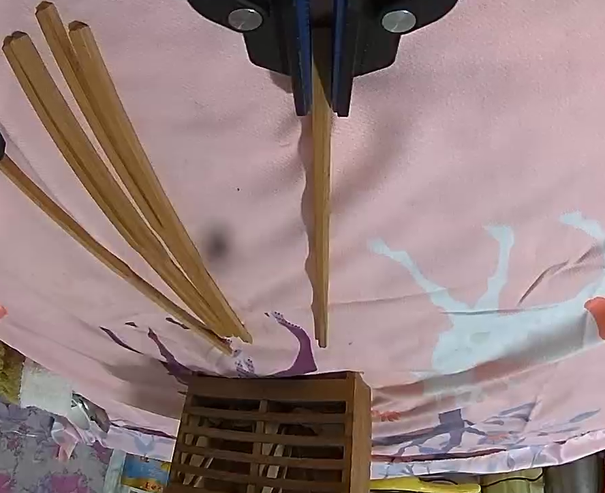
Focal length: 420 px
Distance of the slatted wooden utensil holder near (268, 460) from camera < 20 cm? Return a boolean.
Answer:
false
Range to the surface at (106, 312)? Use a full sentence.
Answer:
The camera sees the surface at (106, 312) at a depth of 26.7 cm.
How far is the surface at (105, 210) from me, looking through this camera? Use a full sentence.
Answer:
Looking through the camera, the surface at (105, 210) is about 18.0 cm away.
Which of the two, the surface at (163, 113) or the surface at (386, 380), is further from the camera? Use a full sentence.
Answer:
As for the surface at (163, 113) and the surface at (386, 380), the farther away is the surface at (386, 380).
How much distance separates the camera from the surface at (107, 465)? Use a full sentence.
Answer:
The estimated depth of the surface at (107, 465) from the camera is 76.0 cm.
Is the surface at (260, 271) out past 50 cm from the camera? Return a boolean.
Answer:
false
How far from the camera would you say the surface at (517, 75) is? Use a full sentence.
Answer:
Along the camera's viewing axis, the surface at (517, 75) is 10.7 cm out.
